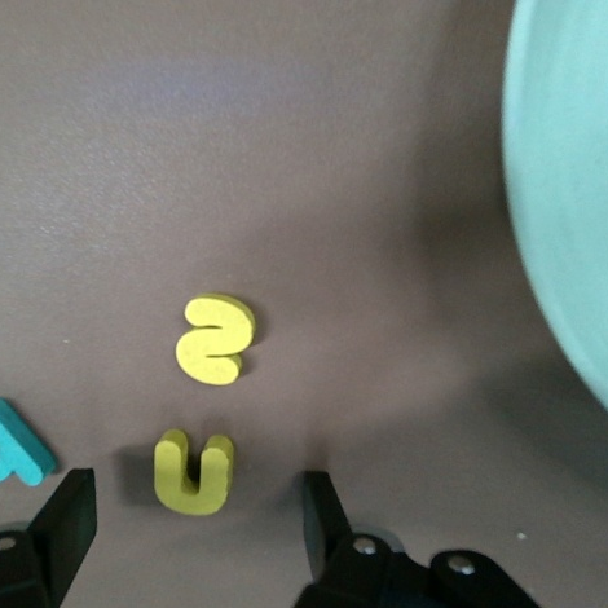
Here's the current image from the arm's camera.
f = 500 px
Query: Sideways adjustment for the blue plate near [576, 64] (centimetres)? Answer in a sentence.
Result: The side offset from the fingertips to the blue plate near [576, 64] works out to 8.5 centimetres right.
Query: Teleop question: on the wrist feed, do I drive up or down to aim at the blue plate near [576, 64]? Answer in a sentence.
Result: To be aimed dead at the blue plate near [576, 64], I should move in my camera view up.
